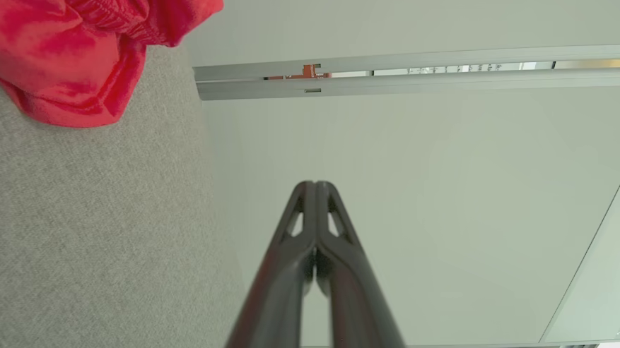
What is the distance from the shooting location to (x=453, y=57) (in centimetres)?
67.6

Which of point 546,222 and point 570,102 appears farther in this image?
point 546,222

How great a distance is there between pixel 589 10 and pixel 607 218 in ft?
1.72

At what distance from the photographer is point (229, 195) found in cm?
87.9

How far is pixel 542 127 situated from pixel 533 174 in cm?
11.8

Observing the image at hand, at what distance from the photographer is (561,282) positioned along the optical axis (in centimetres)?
97.7

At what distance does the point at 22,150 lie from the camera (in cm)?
15.9

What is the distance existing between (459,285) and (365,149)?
1.736 ft

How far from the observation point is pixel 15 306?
0.15 meters

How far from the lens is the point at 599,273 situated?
0.95 metres

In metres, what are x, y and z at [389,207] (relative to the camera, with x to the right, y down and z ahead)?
(0.199, 0.083, 0.873)

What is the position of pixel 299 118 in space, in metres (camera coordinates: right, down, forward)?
(-0.023, -0.122, 0.764)

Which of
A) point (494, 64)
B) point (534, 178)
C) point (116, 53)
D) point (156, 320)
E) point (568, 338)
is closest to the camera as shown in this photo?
point (116, 53)

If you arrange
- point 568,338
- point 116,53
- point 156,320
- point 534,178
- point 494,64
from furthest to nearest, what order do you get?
point 568,338
point 534,178
point 494,64
point 156,320
point 116,53

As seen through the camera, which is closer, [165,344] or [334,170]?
[165,344]

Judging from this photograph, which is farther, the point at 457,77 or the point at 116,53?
the point at 457,77

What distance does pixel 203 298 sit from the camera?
1.199 feet

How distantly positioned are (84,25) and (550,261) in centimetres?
113.0

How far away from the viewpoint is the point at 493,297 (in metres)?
1.02

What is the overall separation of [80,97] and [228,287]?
0.33 metres

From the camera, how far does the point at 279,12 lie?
2.142 ft

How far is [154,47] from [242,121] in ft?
1.63

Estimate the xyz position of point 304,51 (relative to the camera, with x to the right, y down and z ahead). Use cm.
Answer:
(-1.1, -24.6, 68.9)
